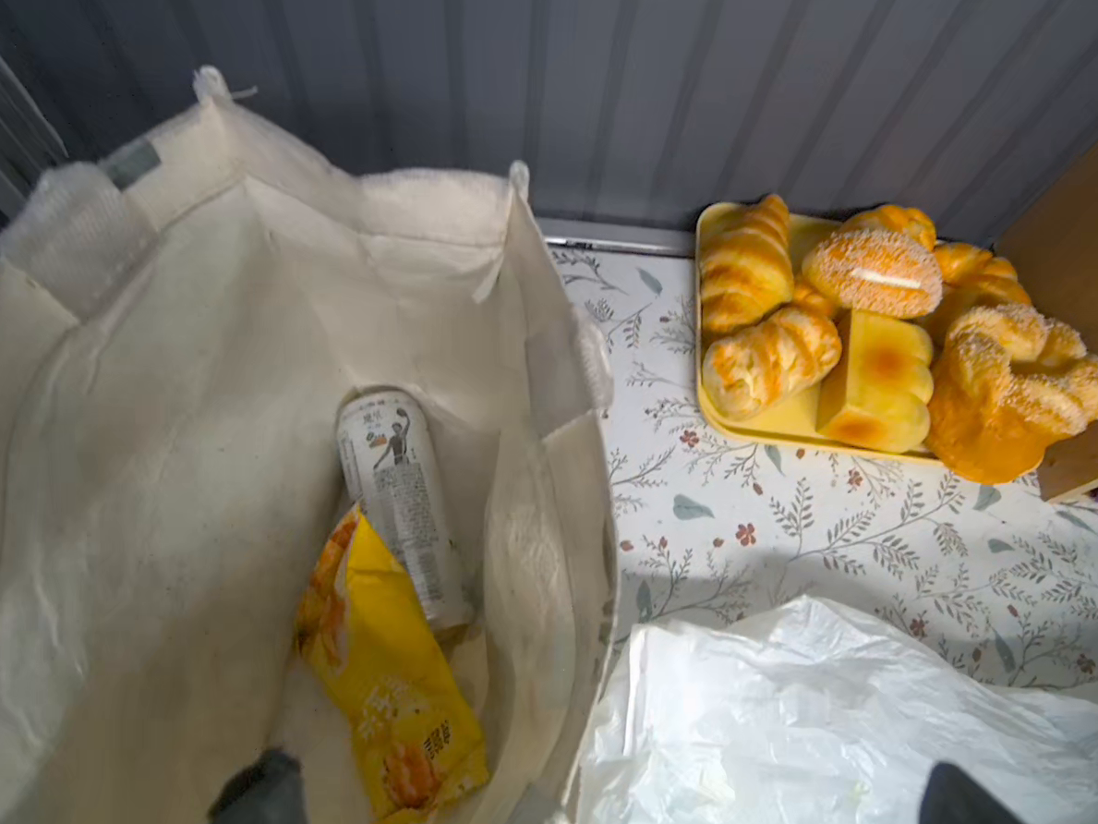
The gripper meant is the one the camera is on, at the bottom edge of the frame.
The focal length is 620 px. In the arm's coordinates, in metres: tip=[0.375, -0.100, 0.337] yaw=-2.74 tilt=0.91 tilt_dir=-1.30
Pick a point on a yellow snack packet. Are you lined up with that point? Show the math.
Yellow snack packet: at (364, 640)
Where the gripper would land if lowered vertically: (548, 785)
Offset right in the image ≈ -0.081 m
Offset up in the image ≈ 0.056 m
Image right, in the arm's axes = (cos(yaw), sin(yaw)) = (cos(-2.74), sin(-2.74)) = (-0.920, -0.391)
Image up, in the arm's axes = (-sin(yaw), cos(yaw)) = (0.391, -0.920)
Move = offset right * image right + offset up * image up = -0.081 * (-0.920, -0.391) + 0.056 * (0.391, -0.920) = (0.096, -0.020) m
New position = tip + move = (0.375, -0.100) + (0.096, -0.020) = (0.471, -0.120) m
Distance to move = sqrt(0.096^2 + (-0.020)^2) = 0.098 m
Lined up (within 0.02 m)? 0.098 >= 0.02, so no
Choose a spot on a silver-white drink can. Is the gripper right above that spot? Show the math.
Silver-white drink can: at (382, 425)
Where the gripper would land if lowered vertically: (548, 785)
Offset right in the image ≈ -0.095 m
Offset up in the image ≈ 0.185 m
Image right, in the arm's axes = (cos(yaw), sin(yaw)) = (cos(-2.74), sin(-2.74)) = (-0.920, -0.391)
Image up, in the arm's axes = (-sin(yaw), cos(yaw)) = (0.391, -0.920)
Move = offset right * image right + offset up * image up = -0.095 * (-0.920, -0.391) + 0.185 * (0.391, -0.920) = (0.160, -0.133) m
New position = tip + move = (0.375, -0.100) + (0.160, -0.133) = (0.535, -0.233) m
Distance to move = sqrt(0.160^2 + (-0.133)^2) = 0.208 m
Lined up (within 0.02 m)? 0.208 >= 0.02, so no
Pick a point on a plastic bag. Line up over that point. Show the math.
Plastic bag: at (770, 733)
Where the gripper would land if lowered vertically: (548, 785)
Offset right in the image ≈ 0.146 m
Offset up in the image ≈ 0.018 m
Image right, in the arm's axes = (cos(yaw), sin(yaw)) = (cos(-2.74), sin(-2.74)) = (-0.920, -0.391)
Image up, in the arm's axes = (-sin(yaw), cos(yaw)) = (0.391, -0.920)
Move = offset right * image right + offset up * image up = 0.146 * (-0.920, -0.391) + 0.018 * (0.391, -0.920) = (-0.127, -0.074) m
New position = tip + move = (0.375, -0.100) + (-0.127, -0.074) = (0.248, -0.174) m
Distance to move = sqrt((-0.127)^2 + (-0.074)^2) = 0.147 m
Already lined up (within 0.02 m)? 0.147 >= 0.02, so no
